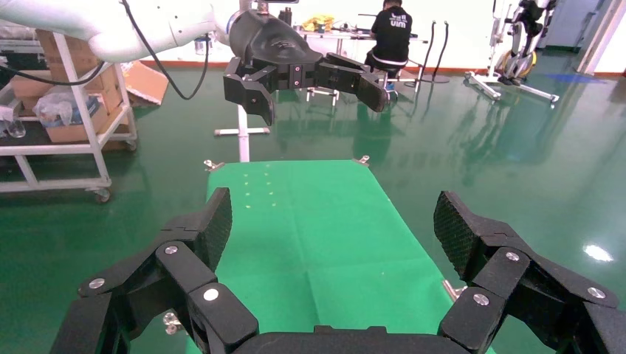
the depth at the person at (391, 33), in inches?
145.6 in
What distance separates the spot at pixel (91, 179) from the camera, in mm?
2344 mm
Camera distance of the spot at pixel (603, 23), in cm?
528.9 cm
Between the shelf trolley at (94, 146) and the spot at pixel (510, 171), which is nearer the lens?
the shelf trolley at (94, 146)
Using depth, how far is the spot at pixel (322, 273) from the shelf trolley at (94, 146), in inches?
80.0 in
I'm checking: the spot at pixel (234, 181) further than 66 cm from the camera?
yes
